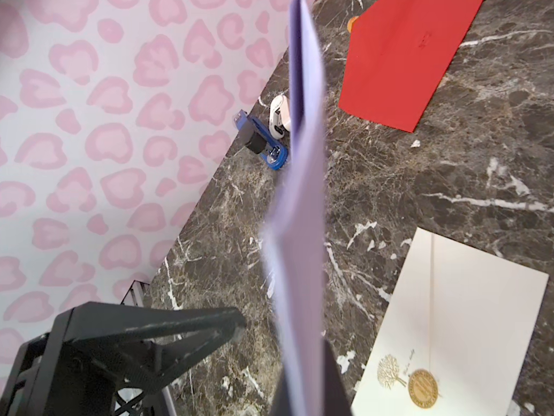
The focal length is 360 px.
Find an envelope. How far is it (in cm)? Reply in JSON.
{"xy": [479, 303], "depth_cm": 28.4}
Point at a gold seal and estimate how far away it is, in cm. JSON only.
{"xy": [422, 387], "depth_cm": 28.6}
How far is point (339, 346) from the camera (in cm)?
35.0
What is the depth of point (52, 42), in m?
0.532
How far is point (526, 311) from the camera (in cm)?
26.2
